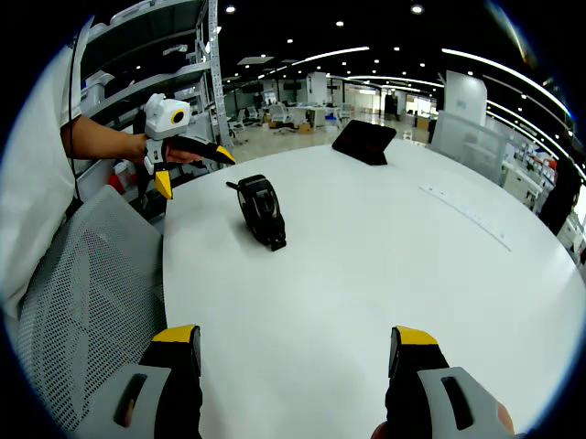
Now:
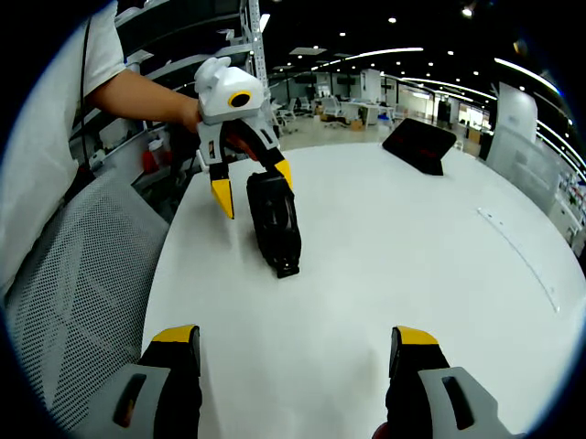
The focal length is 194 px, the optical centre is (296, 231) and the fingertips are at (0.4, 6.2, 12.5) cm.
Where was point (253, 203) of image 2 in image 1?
[244, 199]
